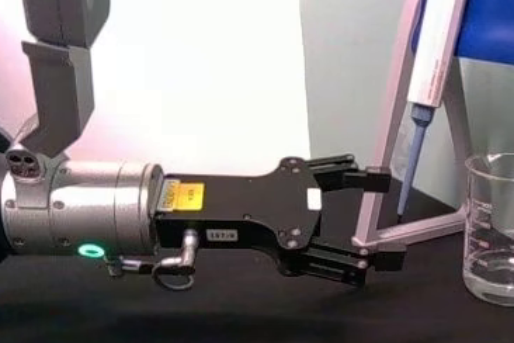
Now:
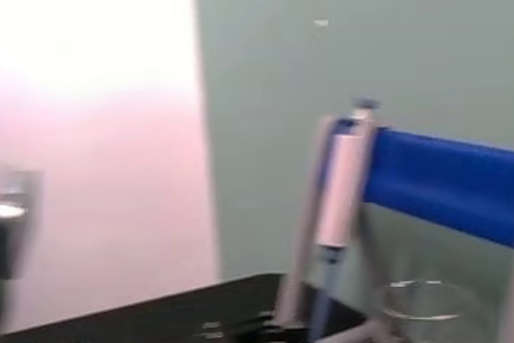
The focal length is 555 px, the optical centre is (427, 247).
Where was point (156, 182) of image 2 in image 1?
[252, 79]
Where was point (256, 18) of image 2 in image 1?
out of view
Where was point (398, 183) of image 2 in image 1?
[497, 29]
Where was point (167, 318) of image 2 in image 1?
hidden
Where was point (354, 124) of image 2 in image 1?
out of view
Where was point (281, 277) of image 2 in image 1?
hidden
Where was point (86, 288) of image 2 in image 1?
hidden
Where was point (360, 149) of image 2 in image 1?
out of view
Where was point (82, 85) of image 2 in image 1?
out of view
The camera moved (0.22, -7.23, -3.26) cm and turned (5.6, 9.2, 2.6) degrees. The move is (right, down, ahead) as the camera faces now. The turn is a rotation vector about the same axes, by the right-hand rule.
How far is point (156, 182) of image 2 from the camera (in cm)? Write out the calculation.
In image 1: (252, 79)
Lens distortion: small
Corrected for the turn = (252, 79) rotated by (-5.6, -9.2, -2.6) degrees = (147, 138)
Disparity in y = 138 - 182 = -44 px
Pixels from centre = 138 - 247 = -109 px
Depth = (focal length * move down - pixels from centre * move ahead) / disparity = (555 * (-7.23) - (-109) * (-3.26)) / (-44) = (-4012.65 - 355.34) / (-44) = -4367.99 / (-44) = 99.3 cm
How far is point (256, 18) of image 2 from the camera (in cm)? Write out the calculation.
In image 1: out of view, so can't triangulate
Depth by eye ~ 80.2 cm
